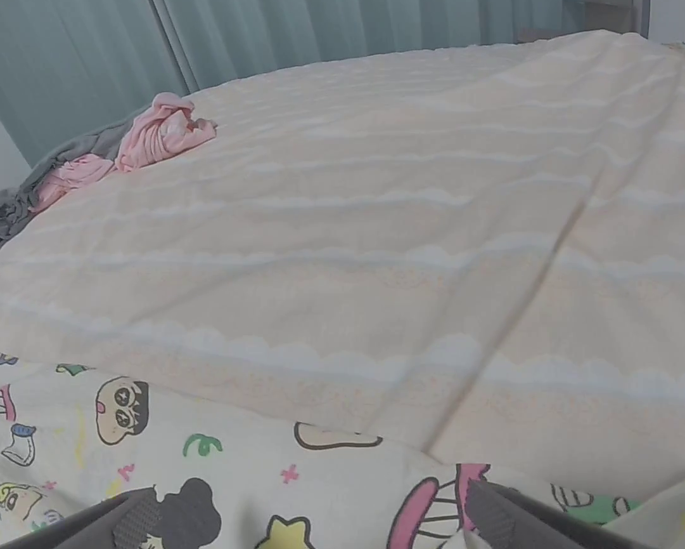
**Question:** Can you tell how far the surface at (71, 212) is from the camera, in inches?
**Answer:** 18.0

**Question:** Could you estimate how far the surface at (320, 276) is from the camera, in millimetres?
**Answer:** 202

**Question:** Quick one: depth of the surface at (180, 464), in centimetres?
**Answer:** 12.2

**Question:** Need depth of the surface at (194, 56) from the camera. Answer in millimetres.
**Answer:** 1264

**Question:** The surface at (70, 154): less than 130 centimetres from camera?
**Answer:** yes

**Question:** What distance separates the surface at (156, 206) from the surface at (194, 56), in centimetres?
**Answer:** 135.4

